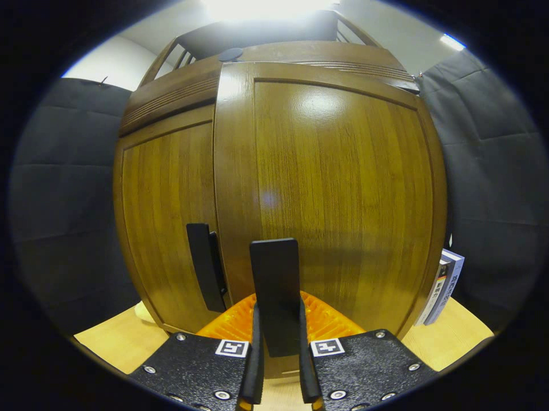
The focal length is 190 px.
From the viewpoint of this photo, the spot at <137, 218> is 17.3 cm away.
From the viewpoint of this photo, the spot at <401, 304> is 14.4 cm away.
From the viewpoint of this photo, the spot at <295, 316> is 9.9 cm away.
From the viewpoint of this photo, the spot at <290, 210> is 13.9 cm away.
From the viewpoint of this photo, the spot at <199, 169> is 16.2 cm away.
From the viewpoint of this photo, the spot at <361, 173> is 13.6 cm away.
